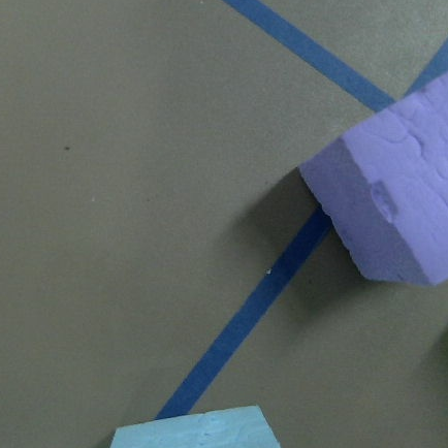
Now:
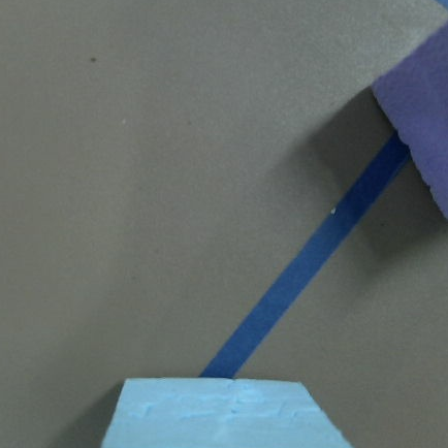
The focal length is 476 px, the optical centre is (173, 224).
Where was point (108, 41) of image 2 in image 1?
[80, 132]
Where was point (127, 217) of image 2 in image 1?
[97, 279]
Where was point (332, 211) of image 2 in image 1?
[268, 271]
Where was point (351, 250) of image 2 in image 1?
[285, 304]
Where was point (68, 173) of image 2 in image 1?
[47, 243]
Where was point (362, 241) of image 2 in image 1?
[294, 296]
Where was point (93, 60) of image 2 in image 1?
[68, 148]
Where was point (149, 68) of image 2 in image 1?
[114, 154]
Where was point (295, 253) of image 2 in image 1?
[238, 308]
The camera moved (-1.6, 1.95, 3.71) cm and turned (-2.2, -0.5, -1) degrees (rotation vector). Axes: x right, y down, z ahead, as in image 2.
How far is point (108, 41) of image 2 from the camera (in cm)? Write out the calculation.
Same point in image 1: (80, 132)
Lens distortion: small
Without the rotation = (80, 132) rotated by (2.2, 0.5, 1) degrees = (85, 111)
Shift in y = 111 - 41 = 70 px
Pixels from centre = 111 - 224 = -113 px
Depth = (focal length * move down - pixels from centre * move ahead) / shift = (476 * 1.95 - (-113) * 3.71) / 70 = (928.2 - (-419.23)) / 70 = 1347.43 / 70 = 19.2 cm
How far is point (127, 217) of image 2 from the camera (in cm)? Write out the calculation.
Same point in image 1: (97, 279)
Lens distortion: small
Without the rotation = (97, 279) rotated by (2.2, 0.5, 1) degrees = (101, 259)
Shift in y = 259 - 217 = 42 px
Pixels from centre = 259 - 224 = 35 px
Depth = (focal length * move down - pixels from centre * move ahead) / shift = (476 * 1.95 - 35 * 3.71) / 42 = (928.2 - 129.85) / 42 = 798.35 / 42 = 19.0 cm
